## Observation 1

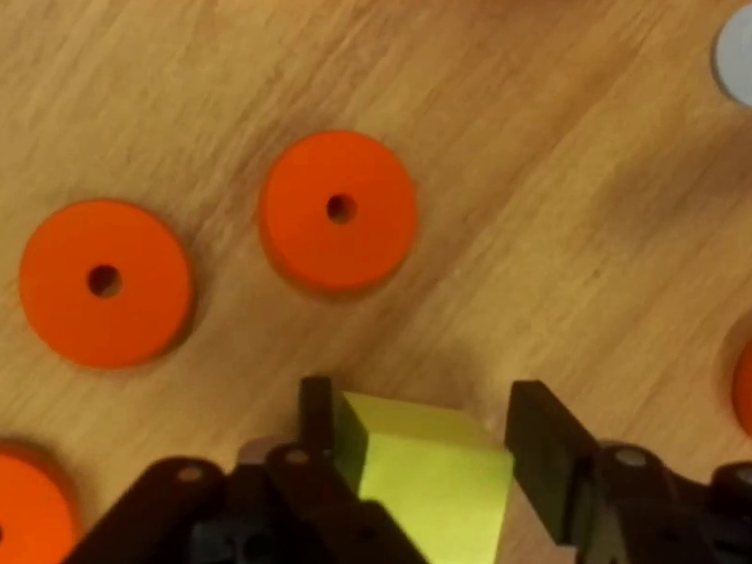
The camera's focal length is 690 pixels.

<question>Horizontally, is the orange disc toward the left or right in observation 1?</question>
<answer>left</answer>
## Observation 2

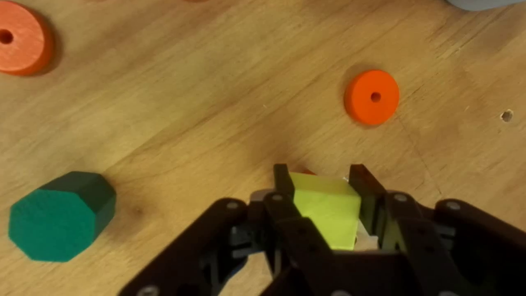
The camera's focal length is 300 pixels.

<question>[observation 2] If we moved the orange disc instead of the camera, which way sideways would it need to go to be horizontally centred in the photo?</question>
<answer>left</answer>
